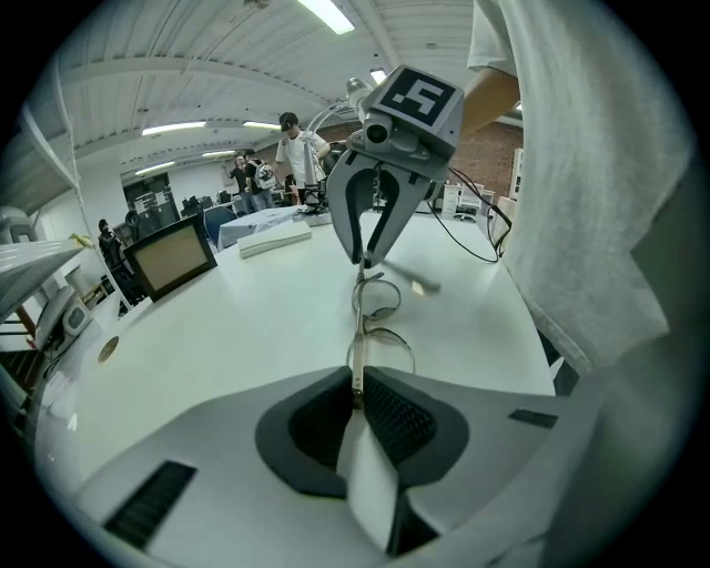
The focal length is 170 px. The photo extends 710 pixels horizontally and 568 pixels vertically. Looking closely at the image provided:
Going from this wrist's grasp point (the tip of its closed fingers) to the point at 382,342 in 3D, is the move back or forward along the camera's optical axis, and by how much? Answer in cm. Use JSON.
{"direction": "forward", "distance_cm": 2.7}

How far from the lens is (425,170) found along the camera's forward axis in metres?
0.132

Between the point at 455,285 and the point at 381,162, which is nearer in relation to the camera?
the point at 381,162

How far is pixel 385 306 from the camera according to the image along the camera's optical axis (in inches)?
6.83

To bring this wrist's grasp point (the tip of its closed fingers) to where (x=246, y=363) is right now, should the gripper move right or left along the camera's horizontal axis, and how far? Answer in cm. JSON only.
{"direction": "left", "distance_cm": 10.1}

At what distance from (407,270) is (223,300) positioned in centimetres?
26.5

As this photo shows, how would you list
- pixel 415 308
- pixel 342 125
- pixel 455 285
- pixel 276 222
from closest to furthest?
pixel 415 308, pixel 455 285, pixel 276 222, pixel 342 125

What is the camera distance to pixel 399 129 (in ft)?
0.395

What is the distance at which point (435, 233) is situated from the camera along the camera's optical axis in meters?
0.358

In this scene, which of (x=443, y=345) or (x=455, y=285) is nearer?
(x=443, y=345)

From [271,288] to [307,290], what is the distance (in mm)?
54

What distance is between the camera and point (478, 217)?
3266mm

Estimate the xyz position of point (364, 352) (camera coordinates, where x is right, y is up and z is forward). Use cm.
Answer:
(1.0, -5.8, 12.8)

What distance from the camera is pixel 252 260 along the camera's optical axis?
300 millimetres

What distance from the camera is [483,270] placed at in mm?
221

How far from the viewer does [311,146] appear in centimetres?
38.7

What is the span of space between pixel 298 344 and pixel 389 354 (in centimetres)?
8.0

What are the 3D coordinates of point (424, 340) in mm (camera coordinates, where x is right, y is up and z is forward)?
(63, -52, 135)

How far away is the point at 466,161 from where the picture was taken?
299.7 cm

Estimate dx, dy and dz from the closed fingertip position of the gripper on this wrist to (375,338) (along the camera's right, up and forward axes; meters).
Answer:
(0.012, 0.003, 0.030)

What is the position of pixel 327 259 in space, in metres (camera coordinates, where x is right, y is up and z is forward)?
(-0.042, 0.037, 0.278)

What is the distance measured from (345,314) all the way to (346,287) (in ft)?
0.154

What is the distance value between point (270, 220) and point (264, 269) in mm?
1106

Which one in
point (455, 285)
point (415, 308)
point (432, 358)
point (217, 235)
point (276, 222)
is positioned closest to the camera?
point (432, 358)

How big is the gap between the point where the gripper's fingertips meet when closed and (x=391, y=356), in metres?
0.028

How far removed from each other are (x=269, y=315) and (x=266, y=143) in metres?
6.642

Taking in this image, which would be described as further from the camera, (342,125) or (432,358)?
(342,125)
